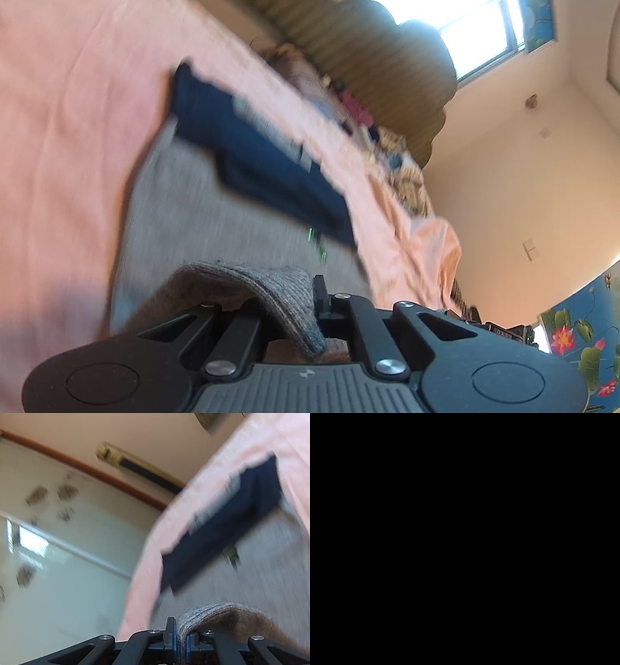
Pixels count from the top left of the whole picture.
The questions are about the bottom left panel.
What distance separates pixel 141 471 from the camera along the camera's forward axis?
1471 mm

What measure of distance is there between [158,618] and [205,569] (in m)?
0.19

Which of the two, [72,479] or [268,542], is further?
[72,479]

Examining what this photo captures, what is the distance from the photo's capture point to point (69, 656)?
7.2 cm

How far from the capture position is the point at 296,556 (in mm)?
226

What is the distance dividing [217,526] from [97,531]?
1.13 metres

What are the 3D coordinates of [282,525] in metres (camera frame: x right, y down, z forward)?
(0.176, -0.024, 0.276)

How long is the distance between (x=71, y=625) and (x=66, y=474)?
1.20 meters

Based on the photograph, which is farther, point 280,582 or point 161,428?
point 161,428

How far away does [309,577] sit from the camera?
0.19 m

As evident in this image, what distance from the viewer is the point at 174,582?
1.765 feet

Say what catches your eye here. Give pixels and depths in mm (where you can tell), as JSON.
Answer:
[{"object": "sweater", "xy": [266, 573], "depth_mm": 266}, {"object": "frosted glass wardrobe door", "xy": [31, 555]}, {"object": "navy collar", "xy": [220, 530], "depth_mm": 431}]

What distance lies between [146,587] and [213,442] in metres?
1.16

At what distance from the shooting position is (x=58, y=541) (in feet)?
4.04

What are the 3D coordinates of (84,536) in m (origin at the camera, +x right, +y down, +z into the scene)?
(-0.447, -0.024, 1.375)

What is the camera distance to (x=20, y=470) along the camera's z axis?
4.839ft

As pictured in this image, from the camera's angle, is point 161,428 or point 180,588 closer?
point 180,588

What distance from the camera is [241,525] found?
0.38m
